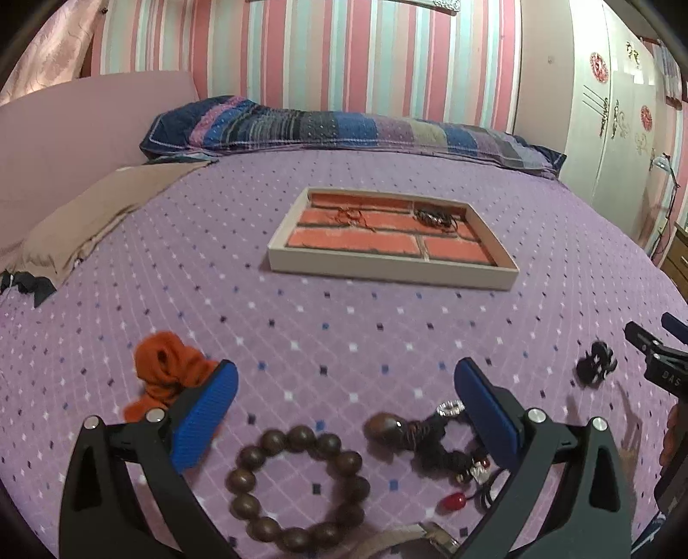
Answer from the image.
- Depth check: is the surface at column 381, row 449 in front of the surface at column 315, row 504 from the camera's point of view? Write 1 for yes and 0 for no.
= 0
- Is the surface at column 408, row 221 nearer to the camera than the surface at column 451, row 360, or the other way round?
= surface at column 451, row 360
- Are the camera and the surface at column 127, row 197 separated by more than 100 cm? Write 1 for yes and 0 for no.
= 0
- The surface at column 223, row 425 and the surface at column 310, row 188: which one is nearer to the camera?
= surface at column 223, row 425
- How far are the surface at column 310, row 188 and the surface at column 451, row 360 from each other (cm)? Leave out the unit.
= 41.3
